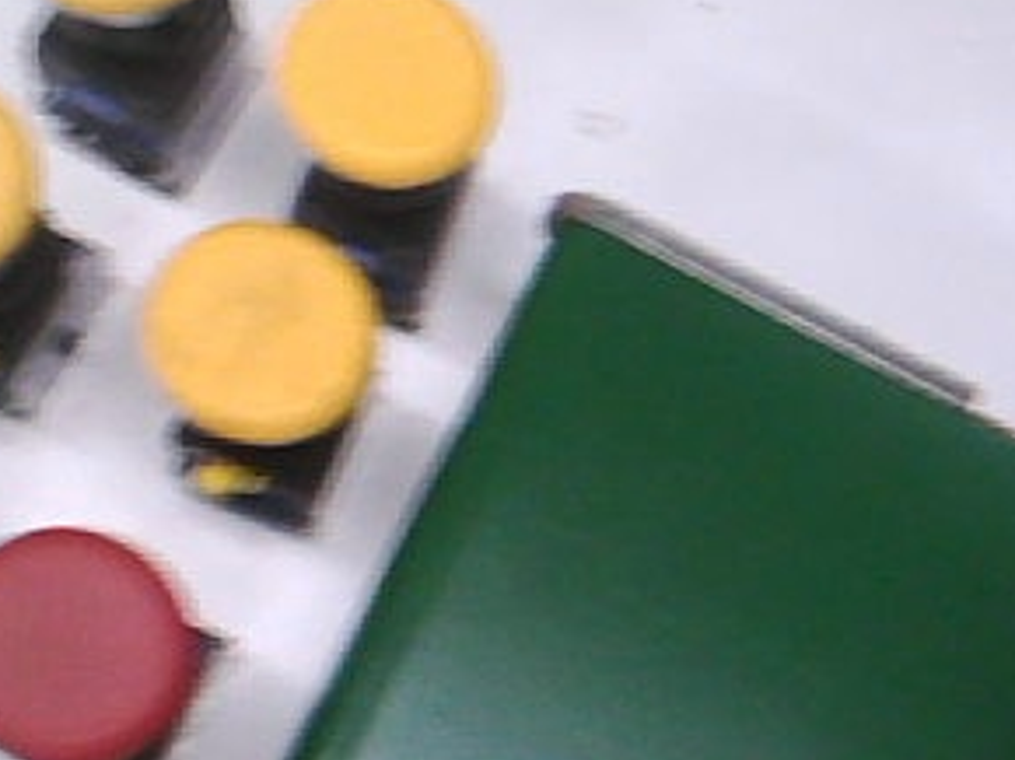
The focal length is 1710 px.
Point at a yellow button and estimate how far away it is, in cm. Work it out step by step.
Pixel: (386, 78)
Endpoints: (278, 84), (498, 84)
Apparent span = 498 - 278 = 220 px
True span: about 3.7 cm
Depth = focal length * true span / apparent span = 1710 * 3.7 / 220 = 28.8 cm
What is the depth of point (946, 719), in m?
0.294
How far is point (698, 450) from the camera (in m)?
0.297
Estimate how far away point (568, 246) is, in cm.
30.1
